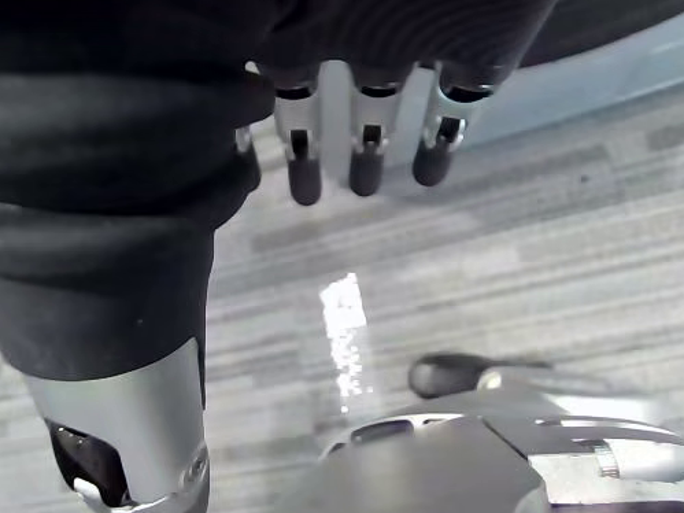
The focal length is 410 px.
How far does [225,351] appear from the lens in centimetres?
65.6

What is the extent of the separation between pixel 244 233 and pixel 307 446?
13.48 inches

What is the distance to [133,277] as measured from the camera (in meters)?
0.062

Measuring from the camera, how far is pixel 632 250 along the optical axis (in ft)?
1.750

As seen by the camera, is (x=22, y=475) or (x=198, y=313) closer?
(x=198, y=313)

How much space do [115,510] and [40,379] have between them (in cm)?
3.9

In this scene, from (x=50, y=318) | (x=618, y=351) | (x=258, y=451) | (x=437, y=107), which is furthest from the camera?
(x=258, y=451)

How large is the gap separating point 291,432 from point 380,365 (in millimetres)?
166

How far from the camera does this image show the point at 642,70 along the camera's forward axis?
47.1 centimetres

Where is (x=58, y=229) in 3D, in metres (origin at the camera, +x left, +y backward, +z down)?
(0.037, -0.054, -0.003)

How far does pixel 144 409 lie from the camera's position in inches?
3.06

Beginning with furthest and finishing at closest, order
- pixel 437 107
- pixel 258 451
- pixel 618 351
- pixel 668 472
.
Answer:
1. pixel 258 451
2. pixel 618 351
3. pixel 668 472
4. pixel 437 107

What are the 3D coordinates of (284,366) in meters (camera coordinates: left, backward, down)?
(0.088, -0.627, 0.166)

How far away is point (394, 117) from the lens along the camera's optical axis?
132 millimetres

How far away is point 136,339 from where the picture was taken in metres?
0.069

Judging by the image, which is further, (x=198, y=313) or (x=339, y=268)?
(x=339, y=268)

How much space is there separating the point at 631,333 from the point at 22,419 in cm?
97.5

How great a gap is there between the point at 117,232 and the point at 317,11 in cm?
4.3

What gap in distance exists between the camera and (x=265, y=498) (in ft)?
1.973

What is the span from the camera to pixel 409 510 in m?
0.134

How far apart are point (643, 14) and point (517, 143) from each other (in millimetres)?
267

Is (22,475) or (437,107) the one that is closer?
(437,107)

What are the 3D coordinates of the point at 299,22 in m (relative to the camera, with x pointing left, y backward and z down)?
(0.006, -0.062, -0.035)
